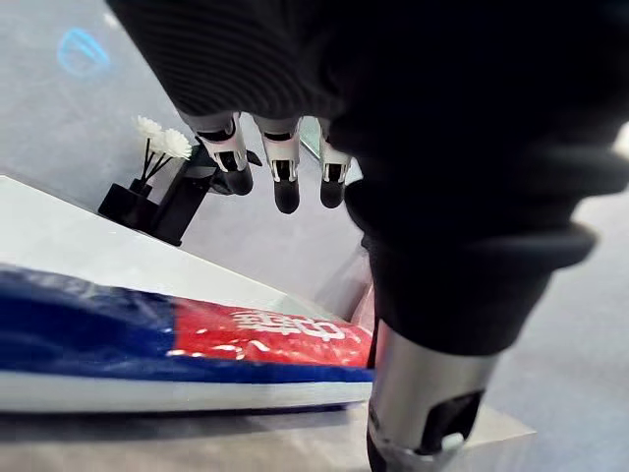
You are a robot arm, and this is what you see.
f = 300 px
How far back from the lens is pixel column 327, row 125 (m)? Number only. 0.087
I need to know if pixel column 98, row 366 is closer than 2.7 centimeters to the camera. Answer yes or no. No
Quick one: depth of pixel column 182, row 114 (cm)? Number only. 9.5
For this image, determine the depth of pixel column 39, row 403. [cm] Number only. 5.8
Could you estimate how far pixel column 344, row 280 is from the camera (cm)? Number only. 80.9
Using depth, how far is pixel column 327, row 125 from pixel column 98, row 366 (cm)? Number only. 8.2
